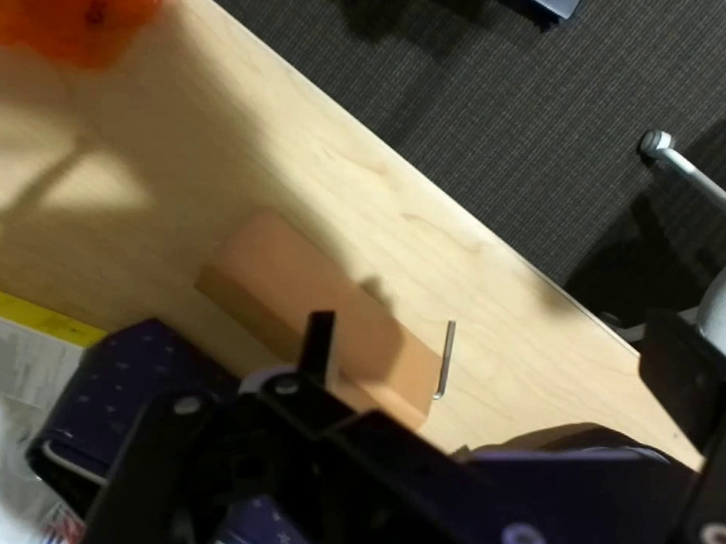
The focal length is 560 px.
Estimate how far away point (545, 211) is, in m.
1.147
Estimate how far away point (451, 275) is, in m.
0.382
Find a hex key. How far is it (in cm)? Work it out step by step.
Location: (445, 361)
Opposite edges: (438, 400), (453, 321)
Size in pixels = sqrt((453 - 438)^2 + (400 - 321)^2) = 80 px
Real size: about 5.8 cm
Depth = focal length * real size / size in pixels = 560 * 5.8 / 80 = 40.6 cm
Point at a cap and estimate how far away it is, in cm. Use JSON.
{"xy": [569, 437], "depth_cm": 39.6}
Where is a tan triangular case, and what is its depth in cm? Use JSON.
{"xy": [322, 292], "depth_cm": 34.8}
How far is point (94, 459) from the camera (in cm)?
27.4
